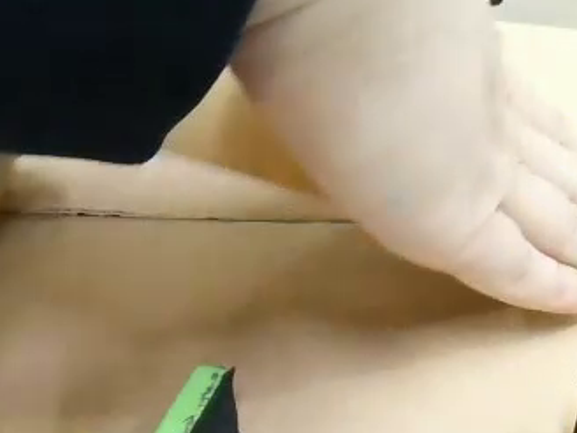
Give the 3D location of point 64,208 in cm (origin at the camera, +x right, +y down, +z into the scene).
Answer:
(-7.3, -0.3, 19.9)

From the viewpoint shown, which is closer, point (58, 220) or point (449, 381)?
point (449, 381)

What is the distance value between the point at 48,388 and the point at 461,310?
11.5 centimetres

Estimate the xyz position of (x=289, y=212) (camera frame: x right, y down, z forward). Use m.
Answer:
(0.000, -0.001, 0.210)

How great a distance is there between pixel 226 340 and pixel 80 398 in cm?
4.2

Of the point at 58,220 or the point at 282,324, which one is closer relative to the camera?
the point at 282,324

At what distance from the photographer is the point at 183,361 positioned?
0.16m

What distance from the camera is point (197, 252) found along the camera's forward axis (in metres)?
0.19

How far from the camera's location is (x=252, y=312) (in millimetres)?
174

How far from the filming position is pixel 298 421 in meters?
0.15

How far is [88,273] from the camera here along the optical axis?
0.606ft

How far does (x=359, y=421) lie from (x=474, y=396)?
0.099 ft

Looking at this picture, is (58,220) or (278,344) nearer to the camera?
(278,344)

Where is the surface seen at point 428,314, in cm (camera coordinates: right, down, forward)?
(3.8, 2.7, 17.2)

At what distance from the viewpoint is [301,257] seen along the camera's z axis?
0.18 metres

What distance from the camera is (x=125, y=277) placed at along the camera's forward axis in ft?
0.60

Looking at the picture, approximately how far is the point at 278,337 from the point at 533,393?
69 millimetres

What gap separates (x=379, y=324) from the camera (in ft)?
0.56

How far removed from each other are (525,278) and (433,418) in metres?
0.04

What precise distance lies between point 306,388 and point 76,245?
85 millimetres

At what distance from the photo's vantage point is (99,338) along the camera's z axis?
0.17m
